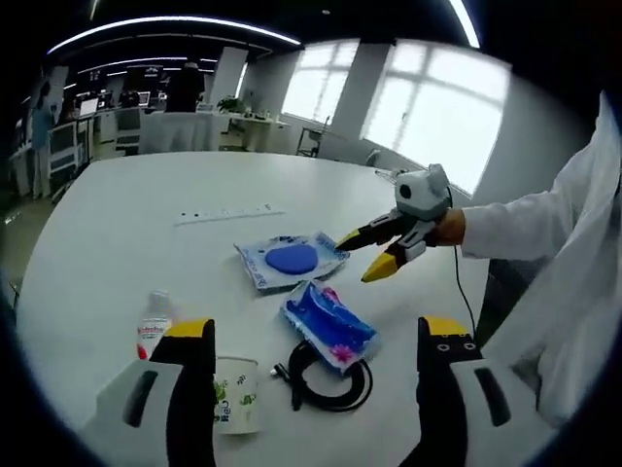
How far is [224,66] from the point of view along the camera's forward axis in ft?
12.087

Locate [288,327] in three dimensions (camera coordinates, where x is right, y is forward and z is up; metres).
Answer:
(-0.041, 0.274, -0.139)

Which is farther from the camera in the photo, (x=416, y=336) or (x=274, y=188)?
(x=274, y=188)

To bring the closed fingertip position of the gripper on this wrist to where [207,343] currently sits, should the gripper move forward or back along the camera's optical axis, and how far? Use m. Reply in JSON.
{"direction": "back", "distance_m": 0.047}

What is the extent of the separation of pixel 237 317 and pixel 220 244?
0.167 metres

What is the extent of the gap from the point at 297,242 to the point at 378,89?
9.330ft

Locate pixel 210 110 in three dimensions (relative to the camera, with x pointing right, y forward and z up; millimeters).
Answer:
(-2098, 3135, 2389)

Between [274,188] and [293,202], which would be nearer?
[293,202]

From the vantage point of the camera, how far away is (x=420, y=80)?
1.819 meters

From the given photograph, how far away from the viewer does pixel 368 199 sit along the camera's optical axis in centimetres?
86.8

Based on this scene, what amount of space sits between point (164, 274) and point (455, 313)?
2.029ft

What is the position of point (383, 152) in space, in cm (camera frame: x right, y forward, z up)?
(87.2, 243.9, 103.3)

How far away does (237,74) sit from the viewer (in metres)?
4.112

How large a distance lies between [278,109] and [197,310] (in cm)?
485.6

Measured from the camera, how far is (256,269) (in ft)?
1.078

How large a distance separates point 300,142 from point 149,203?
3011 mm

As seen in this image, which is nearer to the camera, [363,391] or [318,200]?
[363,391]

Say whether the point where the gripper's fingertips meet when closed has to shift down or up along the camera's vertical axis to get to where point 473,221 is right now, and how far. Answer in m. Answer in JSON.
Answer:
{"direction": "up", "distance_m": 0.067}

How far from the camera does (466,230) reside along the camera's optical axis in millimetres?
272

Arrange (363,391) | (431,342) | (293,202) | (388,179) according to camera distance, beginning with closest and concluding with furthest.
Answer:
1. (431,342)
2. (363,391)
3. (293,202)
4. (388,179)

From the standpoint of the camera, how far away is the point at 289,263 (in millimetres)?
374

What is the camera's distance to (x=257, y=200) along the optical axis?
0.563 m

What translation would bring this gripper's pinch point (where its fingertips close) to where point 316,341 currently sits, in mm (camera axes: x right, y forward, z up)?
(2, 115, -93)

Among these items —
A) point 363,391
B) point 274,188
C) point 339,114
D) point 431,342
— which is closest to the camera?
point 431,342

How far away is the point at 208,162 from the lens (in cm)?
71.8

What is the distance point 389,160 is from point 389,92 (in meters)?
0.997

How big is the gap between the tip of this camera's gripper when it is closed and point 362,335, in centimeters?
15.9
